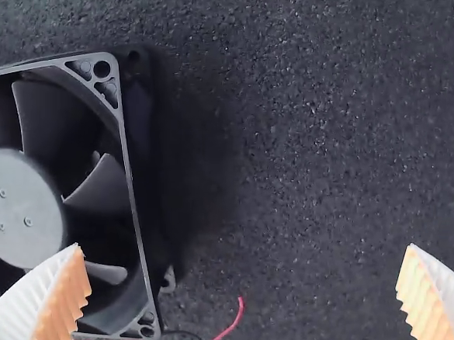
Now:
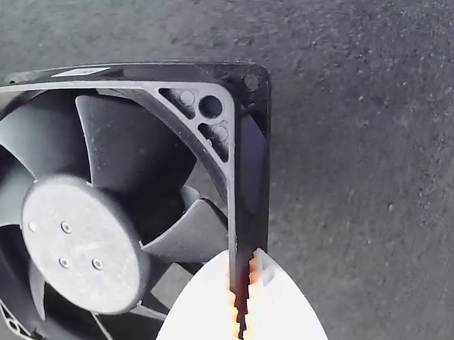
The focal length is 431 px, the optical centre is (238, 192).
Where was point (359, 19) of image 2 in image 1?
out of view
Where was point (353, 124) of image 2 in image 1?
[213, 23]
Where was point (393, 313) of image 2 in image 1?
[294, 279]
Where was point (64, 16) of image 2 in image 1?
out of view
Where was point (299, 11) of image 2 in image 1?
out of view
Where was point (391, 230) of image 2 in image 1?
[277, 162]
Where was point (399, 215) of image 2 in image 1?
[286, 141]
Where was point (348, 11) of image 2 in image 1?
out of view
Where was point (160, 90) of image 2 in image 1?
moved
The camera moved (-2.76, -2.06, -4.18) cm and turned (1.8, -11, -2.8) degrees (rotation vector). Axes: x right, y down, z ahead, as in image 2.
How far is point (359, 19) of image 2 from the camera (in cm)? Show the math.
Same point in image 1: out of view, so can't triangulate
Estimated depth ≈ 14.7 cm
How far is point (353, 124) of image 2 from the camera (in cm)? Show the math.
Same point in image 1: (213, 23)
Lens distortion: too large to triangulate
Estimated depth ≈ 16.4 cm
